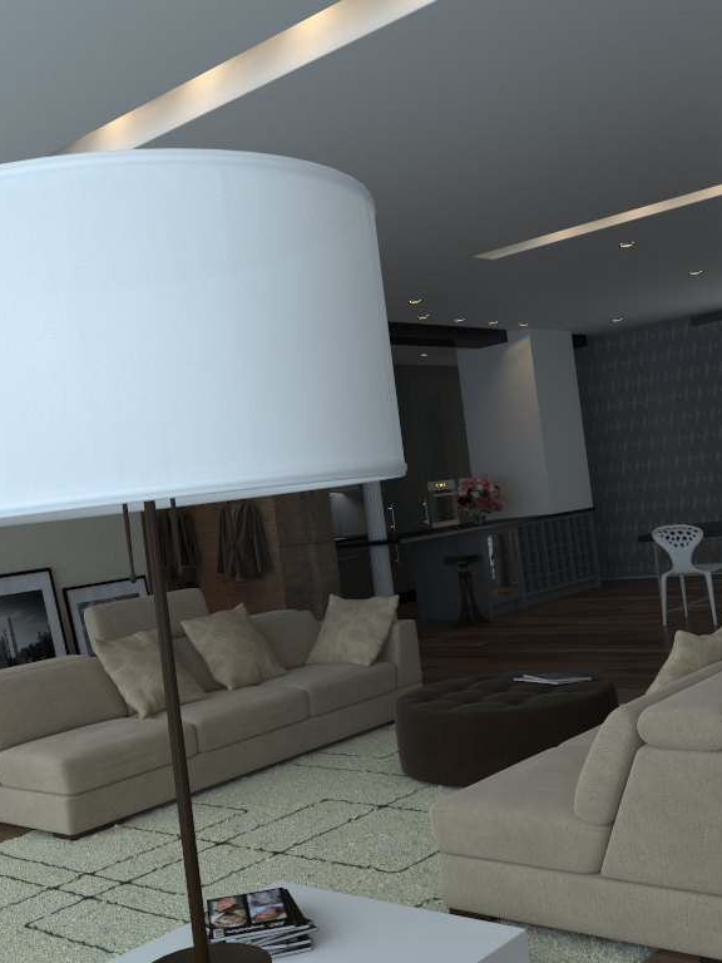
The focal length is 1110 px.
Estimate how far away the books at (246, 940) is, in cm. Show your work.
Edge pixels: (210, 942), (290, 938)
True size ~ 21.9 cm
Apparent size = sqrt((290 - 210)**2 + (942 - 938)**2) = 80 px
Distance = focal length * true size / apparent size = 1110 * 21.9 / 80 = 303.9 cm
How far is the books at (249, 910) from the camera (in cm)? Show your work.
Edge pixels: (207, 929), (299, 910)
True size ~ 25.3 cm
Apparent size = sqrt((299 - 207)**2 + (929 - 910)**2) = 94 px
Distance = focal length * true size / apparent size = 1110 * 25.3 / 94 = 298.8 cm
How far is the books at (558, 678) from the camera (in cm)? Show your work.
Edge pixels: (514, 679), (592, 679)
True size ~ 37.5 cm
Apparent size = 592 - 514 = 78 px
Distance = focal length * true size / apparent size = 1110 * 37.5 / 78 = 533.7 cm
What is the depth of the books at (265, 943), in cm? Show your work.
Edge pixels: (226, 942), (310, 936)
True size ~ 22.8 cm
Apparent size = sqrt((310 - 226)**2 + (942 - 936)**2) = 84 px
Distance = focal length * true size / apparent size = 1110 * 22.8 / 84 = 301.3 cm
